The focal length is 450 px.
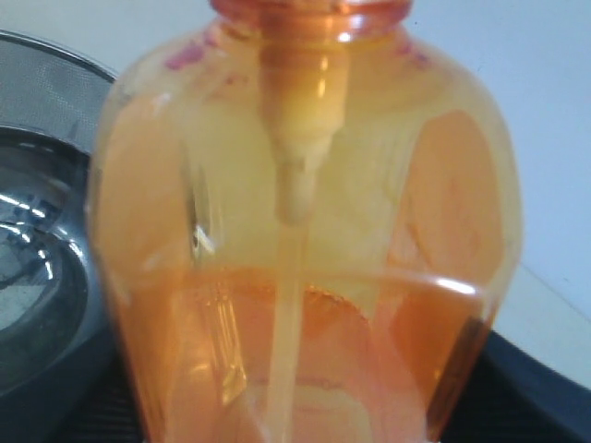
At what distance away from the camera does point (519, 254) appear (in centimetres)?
42.7

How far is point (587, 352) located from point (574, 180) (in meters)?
0.146

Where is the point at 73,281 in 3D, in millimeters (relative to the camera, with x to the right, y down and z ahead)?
(-110, 38, 229)

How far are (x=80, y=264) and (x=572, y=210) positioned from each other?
1.219 ft

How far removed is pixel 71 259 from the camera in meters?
0.232

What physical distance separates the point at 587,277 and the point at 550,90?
16.7cm

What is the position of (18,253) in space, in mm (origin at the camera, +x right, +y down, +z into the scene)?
(-136, 24, 226)

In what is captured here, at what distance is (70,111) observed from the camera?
26.8 centimetres

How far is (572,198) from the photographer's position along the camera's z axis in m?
0.378

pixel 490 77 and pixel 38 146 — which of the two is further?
pixel 490 77

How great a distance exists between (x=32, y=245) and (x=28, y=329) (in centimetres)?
4.3

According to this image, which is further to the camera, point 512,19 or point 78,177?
point 512,19

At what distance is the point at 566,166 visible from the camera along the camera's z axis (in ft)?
1.213

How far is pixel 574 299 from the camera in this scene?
41.6 centimetres

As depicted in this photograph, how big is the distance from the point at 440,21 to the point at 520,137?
0.118m

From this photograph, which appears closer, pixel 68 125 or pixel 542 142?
pixel 68 125

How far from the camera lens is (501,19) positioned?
355mm

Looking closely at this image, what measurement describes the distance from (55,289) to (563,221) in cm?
38.4

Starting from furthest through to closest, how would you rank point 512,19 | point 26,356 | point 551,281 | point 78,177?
point 551,281
point 512,19
point 78,177
point 26,356

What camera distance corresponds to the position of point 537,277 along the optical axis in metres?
0.428

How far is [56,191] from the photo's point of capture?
0.768ft

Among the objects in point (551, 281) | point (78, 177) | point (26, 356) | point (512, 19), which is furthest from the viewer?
point (551, 281)

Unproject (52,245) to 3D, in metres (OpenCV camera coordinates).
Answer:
(-0.122, 0.021, 0.231)
